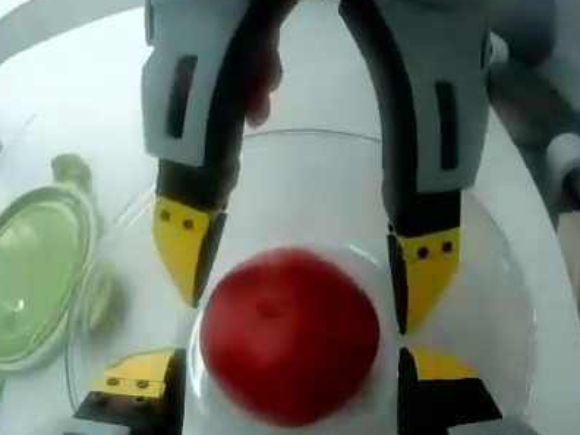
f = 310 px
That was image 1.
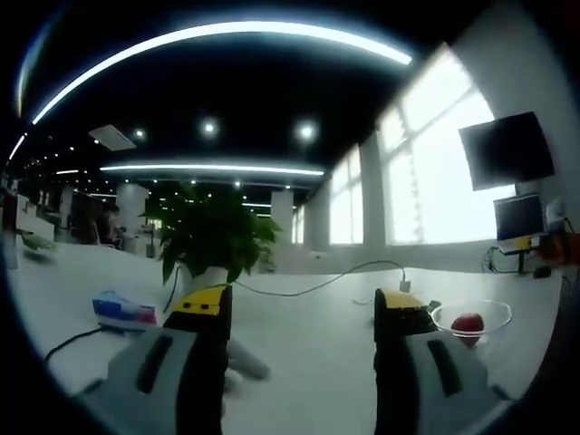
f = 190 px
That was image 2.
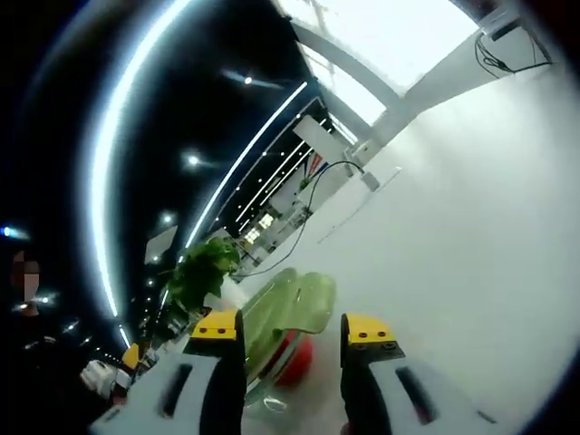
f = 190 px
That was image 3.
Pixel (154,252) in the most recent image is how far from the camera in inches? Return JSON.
{"estimate_in": 130.9}
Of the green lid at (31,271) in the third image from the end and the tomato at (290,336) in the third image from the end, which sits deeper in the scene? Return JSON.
{"estimate": "green lid"}
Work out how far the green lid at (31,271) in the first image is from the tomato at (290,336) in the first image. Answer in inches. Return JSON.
{"estimate_in": 8.0}
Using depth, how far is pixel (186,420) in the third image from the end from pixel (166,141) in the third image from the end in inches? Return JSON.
{"estimate_in": 5.0}
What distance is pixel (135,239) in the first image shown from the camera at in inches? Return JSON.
{"estimate_in": 7.1}
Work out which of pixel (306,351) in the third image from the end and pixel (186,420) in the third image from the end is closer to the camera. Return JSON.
{"estimate": "pixel (306,351) in the third image from the end"}
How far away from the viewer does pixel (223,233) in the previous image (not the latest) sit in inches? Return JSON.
{"estimate_in": 16.1}
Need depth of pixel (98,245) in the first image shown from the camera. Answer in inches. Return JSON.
{"estimate_in": 7.0}
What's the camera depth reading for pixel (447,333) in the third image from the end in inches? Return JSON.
{"estimate_in": 5.5}
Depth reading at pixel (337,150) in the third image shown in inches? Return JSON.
{"estimate_in": 185.2}
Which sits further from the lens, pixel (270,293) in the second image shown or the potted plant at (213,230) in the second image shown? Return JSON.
{"estimate": "pixel (270,293) in the second image shown"}
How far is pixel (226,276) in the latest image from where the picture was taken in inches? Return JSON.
{"estimate_in": 25.8}
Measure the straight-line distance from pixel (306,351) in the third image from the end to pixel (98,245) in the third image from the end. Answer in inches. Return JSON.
{"estimate_in": 6.2}
